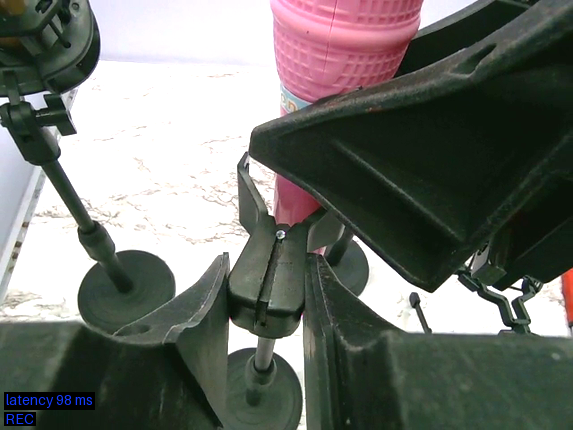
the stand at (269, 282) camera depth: 13 centimetres
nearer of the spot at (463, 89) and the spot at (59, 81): The spot at (463, 89)
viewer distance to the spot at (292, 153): 12 centimetres
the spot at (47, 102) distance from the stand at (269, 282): 18 centimetres
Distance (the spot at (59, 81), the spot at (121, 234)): 29 centimetres
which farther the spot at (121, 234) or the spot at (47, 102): The spot at (121, 234)
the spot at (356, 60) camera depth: 10 centimetres
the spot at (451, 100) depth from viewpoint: 8 centimetres
